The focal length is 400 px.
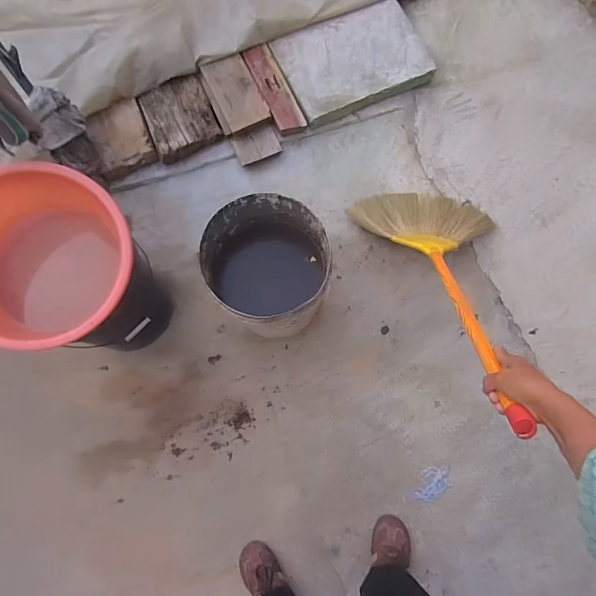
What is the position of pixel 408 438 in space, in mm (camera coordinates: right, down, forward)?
(301, 385, 1091)

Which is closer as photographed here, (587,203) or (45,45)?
(45,45)

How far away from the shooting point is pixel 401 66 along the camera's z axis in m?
1.32

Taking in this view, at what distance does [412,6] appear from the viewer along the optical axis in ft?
4.73

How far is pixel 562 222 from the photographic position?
1.26 metres

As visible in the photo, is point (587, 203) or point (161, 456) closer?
point (161, 456)

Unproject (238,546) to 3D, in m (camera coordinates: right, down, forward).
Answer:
(-0.156, 0.645, 1.017)

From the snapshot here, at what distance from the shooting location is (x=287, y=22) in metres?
1.31

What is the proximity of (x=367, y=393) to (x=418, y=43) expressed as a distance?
1109mm

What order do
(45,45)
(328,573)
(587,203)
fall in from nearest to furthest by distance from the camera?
1. (328,573)
2. (45,45)
3. (587,203)

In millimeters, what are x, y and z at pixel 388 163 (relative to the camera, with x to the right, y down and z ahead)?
(286, -424, 1303)

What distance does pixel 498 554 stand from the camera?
3.320 ft

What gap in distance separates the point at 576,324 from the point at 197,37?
1.40m

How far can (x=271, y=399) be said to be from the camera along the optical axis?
111.1 cm

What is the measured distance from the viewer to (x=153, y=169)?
122.4 centimetres

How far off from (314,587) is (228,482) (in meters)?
0.33

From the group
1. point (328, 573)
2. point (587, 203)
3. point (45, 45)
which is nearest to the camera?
point (328, 573)

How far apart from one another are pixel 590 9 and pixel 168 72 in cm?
144.5

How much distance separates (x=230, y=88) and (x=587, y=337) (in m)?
1.27

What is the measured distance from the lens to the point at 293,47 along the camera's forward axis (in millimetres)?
1315

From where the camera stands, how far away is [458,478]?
3.484 ft

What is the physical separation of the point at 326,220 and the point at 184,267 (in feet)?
1.49
